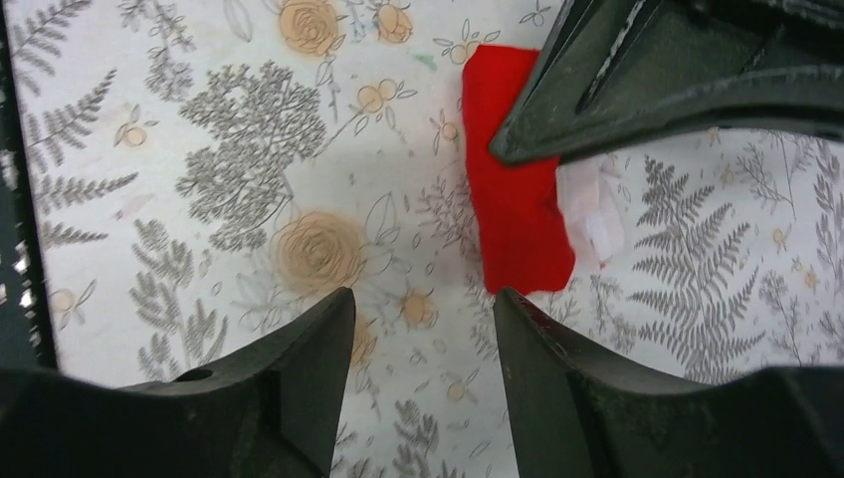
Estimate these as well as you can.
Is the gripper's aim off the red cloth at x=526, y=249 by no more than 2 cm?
no
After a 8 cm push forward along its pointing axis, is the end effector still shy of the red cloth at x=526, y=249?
no
